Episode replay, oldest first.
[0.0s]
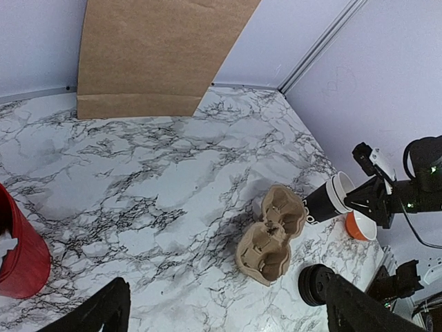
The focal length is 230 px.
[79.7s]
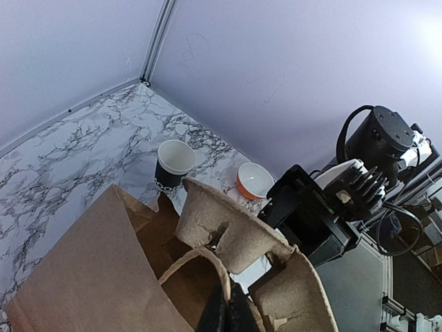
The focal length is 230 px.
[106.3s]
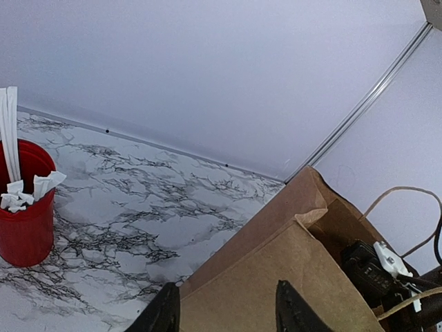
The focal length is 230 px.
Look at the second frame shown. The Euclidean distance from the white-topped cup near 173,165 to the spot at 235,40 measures 0.437 m.
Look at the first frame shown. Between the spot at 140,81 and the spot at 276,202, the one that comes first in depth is the spot at 140,81.
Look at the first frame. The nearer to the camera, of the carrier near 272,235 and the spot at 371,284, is the carrier near 272,235.
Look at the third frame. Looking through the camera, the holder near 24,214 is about 0.176 m away.
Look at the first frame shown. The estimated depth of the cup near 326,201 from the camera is 0.452 m.
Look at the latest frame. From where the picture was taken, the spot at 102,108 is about 0.531 m away.
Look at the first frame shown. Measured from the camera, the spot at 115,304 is 0.079 m away.
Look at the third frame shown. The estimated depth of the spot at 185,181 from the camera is 0.602 m.
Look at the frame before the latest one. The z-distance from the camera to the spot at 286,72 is 0.629 m.
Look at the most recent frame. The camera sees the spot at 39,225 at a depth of 0.209 m.
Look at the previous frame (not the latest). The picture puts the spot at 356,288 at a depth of 0.621 m.
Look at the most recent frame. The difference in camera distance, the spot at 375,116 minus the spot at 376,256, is 0.604 m.
